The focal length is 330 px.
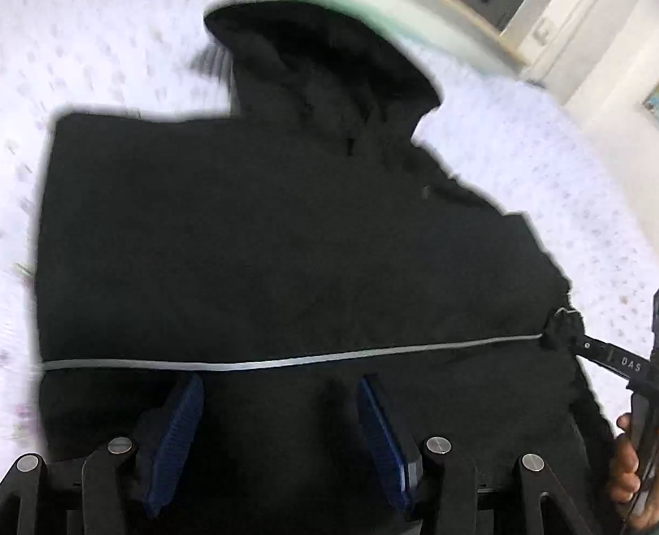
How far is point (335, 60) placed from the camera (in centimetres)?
30.7

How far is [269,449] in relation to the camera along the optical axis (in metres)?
0.116

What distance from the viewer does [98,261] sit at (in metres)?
0.121

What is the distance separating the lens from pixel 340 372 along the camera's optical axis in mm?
149

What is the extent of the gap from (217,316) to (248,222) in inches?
2.02

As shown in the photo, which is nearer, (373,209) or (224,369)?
(224,369)

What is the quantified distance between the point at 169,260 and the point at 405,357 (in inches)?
5.04

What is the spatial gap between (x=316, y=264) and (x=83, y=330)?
0.375 ft

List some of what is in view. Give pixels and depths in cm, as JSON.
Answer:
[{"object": "black hooded jacket", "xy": [289, 247], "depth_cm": 16.6}]

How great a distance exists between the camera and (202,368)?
122 mm

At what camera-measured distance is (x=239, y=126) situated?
0.643 ft

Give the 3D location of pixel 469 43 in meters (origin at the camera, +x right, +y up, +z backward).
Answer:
(0.425, 0.643, -0.744)

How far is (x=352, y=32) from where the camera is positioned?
0.286 meters

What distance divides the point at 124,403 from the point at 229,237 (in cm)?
8.9

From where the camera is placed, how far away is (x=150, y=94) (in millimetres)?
234

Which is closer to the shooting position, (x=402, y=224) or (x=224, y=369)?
(x=224, y=369)

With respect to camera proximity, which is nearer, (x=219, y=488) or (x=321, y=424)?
(x=219, y=488)

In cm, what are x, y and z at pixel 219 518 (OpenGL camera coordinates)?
(-3.8, -9.3, -9.3)
